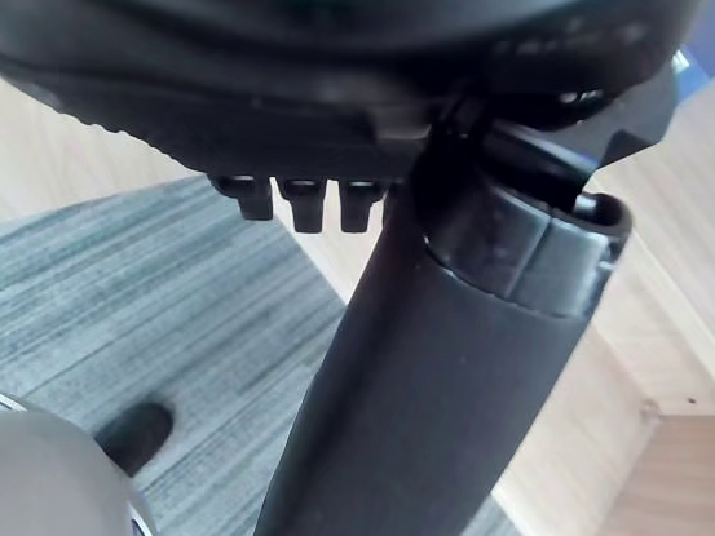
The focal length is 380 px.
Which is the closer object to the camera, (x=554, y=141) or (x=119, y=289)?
(x=554, y=141)

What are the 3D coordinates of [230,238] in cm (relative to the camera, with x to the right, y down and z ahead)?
(-20.7, -4.8, 63.7)

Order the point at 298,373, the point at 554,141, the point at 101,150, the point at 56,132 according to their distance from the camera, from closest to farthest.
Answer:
the point at 554,141 → the point at 56,132 → the point at 101,150 → the point at 298,373

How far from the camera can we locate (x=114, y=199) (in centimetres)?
59.6

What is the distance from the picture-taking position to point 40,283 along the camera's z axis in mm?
532

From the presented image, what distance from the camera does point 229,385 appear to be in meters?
0.566

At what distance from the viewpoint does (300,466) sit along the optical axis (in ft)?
0.210

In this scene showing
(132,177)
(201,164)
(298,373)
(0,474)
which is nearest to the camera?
(201,164)

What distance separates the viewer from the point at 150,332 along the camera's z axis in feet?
1.824

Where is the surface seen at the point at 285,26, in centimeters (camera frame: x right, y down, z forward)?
(-0.7, -2.4, 4.0)

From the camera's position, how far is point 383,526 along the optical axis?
58 millimetres

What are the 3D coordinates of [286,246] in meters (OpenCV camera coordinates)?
(-0.122, -0.037, 0.664)

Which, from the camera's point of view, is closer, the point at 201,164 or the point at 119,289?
the point at 201,164

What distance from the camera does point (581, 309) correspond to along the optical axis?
0.052m

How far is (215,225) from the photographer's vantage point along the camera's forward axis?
2.084ft

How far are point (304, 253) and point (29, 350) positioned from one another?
15.59 inches

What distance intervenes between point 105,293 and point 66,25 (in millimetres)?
612

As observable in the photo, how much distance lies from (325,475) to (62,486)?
0.218m

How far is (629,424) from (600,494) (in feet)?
0.478

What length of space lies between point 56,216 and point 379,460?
2.216 feet

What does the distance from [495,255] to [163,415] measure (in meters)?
0.591

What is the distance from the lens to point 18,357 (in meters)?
0.498

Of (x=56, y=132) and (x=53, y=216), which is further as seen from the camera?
(x=53, y=216)
